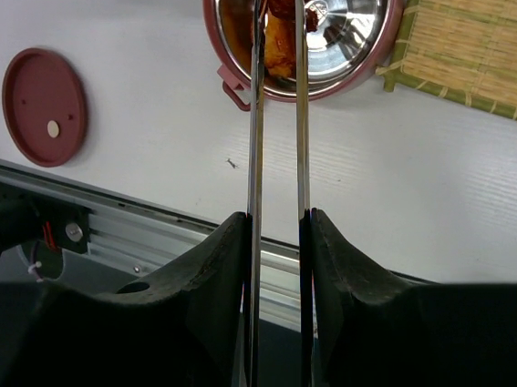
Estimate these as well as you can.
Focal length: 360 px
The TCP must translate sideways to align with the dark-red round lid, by 30.2 cm left.
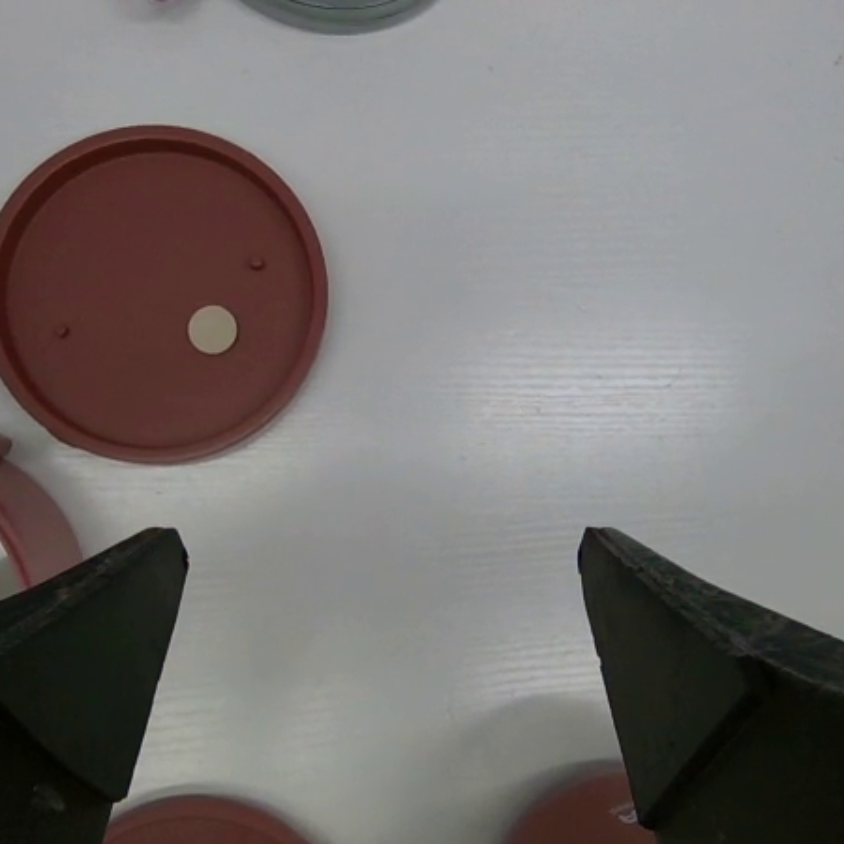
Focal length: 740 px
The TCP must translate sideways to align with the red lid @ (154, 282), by 10.4 cm left.
